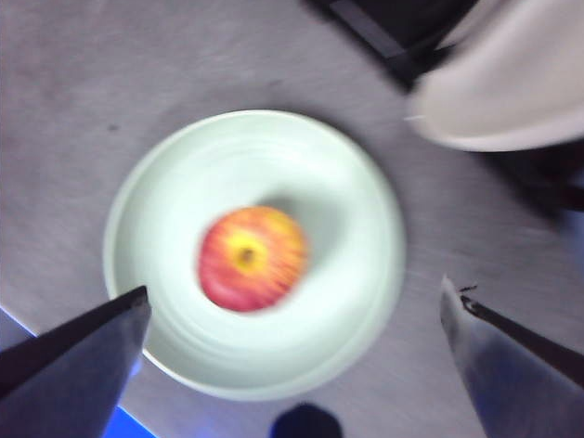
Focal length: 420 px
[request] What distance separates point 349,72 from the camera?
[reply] 0.308 m
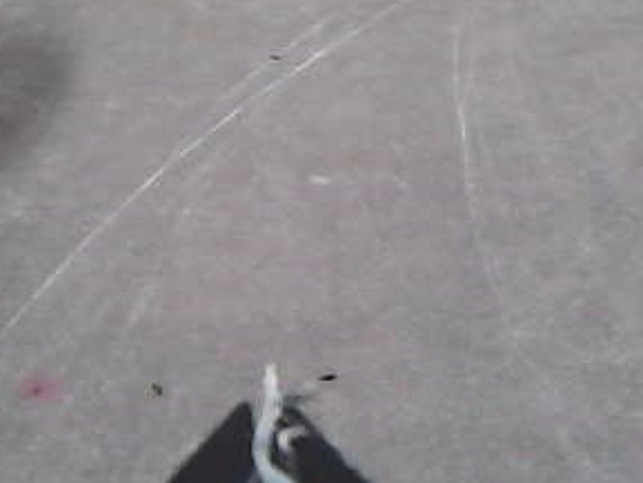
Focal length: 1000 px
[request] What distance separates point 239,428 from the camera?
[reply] 0.118 m
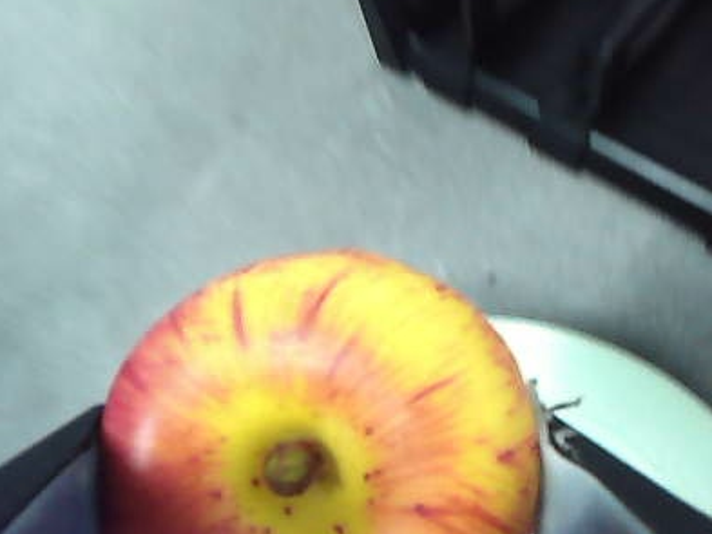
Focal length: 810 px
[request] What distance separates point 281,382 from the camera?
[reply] 0.111 m
